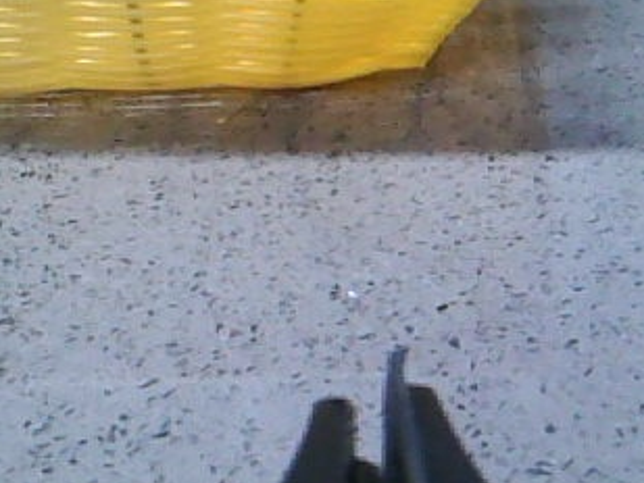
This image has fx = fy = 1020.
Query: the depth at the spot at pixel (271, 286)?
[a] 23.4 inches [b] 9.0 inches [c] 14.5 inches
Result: b
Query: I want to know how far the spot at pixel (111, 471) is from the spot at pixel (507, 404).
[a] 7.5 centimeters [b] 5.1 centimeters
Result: a
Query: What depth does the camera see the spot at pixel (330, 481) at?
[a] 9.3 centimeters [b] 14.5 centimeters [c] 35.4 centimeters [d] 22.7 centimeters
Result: a
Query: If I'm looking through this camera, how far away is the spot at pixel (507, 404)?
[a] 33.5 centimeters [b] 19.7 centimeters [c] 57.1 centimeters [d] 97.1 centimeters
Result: b
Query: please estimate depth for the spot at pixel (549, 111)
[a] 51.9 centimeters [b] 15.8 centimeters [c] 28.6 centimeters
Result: c
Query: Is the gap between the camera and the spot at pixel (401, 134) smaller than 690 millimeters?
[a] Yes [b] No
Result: a
